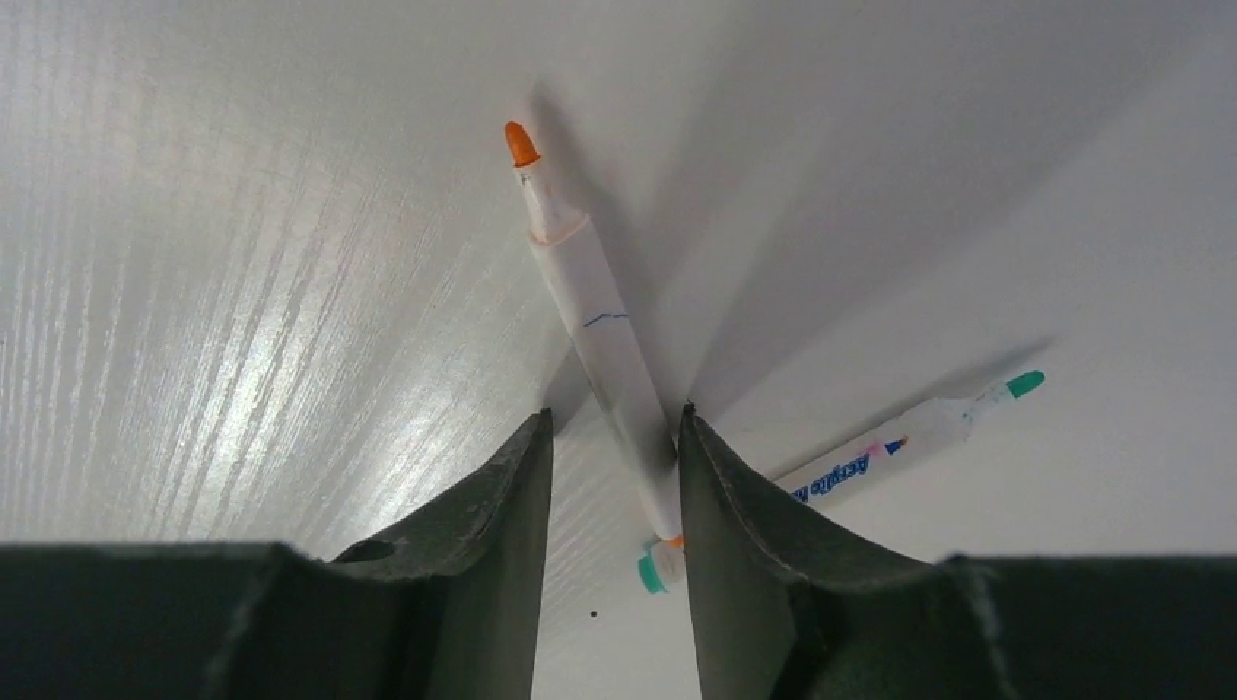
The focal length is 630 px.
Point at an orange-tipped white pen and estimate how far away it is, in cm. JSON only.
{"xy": [569, 251], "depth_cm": 11.9}
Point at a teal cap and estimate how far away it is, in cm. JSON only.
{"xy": [1024, 382], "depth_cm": 13.9}
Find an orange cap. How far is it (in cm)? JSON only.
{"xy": [521, 146], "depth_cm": 10.8}
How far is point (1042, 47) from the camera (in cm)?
10.0
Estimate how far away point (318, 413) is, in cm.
15.1
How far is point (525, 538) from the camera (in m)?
0.09
